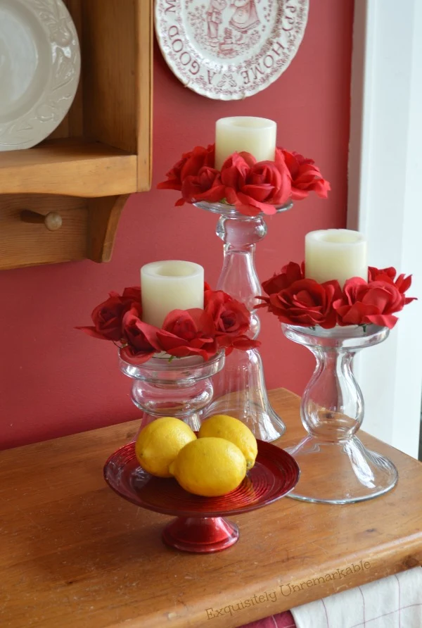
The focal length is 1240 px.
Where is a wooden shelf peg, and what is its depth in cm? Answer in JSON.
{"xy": [42, 219], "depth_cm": 148.4}
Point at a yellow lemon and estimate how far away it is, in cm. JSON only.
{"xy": [209, 467], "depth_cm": 131.0}
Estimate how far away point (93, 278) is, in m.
1.65
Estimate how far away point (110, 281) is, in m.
1.66
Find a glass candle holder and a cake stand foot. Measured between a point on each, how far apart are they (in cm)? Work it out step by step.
Glass candle holder: at (243, 289), depth ≈ 156.3 cm
Cake stand foot: at (200, 534), depth ≈ 137.5 cm
Offset in the image plane ≈ 28.0 cm
Depth offset = 156.3 - 137.5 = 18.8 cm
Straight-line distance = √(offset in the image plane² + depth offset²) = √(28.0² + 18.8²) = 33.7 cm
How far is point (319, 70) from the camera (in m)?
1.74
